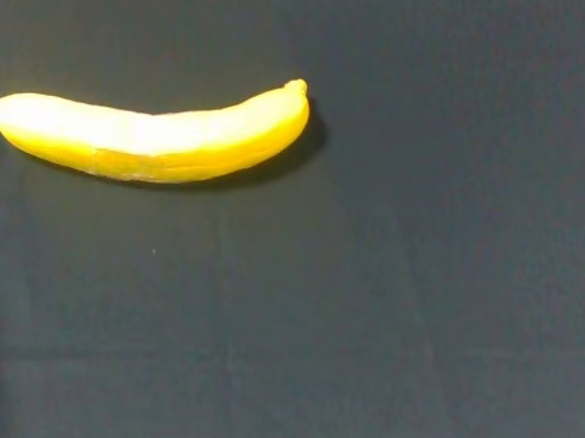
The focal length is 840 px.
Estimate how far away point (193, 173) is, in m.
0.476
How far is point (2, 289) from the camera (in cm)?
44.5
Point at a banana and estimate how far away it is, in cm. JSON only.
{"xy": [109, 142], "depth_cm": 47.0}
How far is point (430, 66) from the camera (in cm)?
54.8
